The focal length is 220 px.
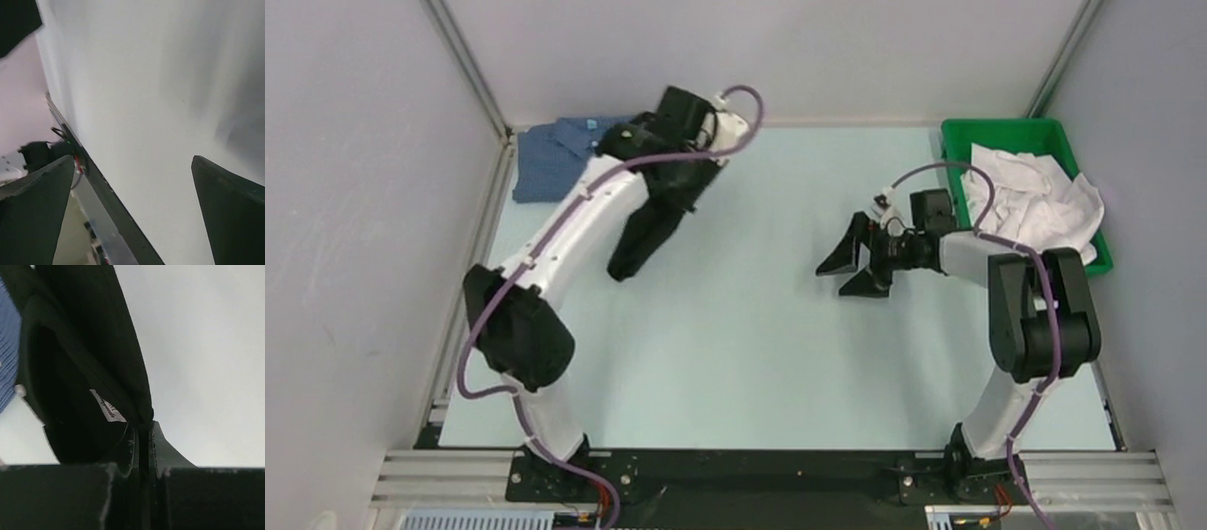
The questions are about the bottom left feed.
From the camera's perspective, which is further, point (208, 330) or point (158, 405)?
point (158, 405)

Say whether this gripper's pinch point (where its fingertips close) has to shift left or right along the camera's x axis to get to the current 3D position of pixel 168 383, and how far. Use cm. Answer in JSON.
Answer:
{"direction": "right", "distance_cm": 4.7}

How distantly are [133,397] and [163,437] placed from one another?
0.113 ft

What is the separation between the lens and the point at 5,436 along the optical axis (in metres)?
0.466

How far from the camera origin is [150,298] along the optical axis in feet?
1.010

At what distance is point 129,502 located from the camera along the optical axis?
0.057 meters

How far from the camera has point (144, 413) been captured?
5.16 inches

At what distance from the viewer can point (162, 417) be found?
13.93 inches

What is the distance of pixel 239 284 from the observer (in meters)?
0.268

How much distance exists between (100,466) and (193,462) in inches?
14.15

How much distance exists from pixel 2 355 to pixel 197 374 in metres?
0.324

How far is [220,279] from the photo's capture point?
10.76 inches

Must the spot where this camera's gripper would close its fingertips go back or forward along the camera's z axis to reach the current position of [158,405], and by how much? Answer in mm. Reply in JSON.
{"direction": "forward", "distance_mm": 201}

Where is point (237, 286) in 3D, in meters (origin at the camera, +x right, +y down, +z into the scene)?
(0.136, -0.144, 0.270)

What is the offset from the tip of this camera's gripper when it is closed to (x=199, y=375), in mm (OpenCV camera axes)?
(91, -51, 167)

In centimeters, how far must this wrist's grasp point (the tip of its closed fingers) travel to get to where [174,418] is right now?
20.8

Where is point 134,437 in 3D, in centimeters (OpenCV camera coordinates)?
(0.1, 2.0, 10.7)

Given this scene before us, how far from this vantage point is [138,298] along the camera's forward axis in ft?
1.026

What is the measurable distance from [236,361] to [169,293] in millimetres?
133

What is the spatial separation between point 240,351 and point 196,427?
0.436 feet

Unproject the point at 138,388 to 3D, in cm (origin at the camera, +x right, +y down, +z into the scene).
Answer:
(0.4, -0.5, 12.9)

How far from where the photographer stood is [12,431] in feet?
1.499

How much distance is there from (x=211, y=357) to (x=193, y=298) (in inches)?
3.36
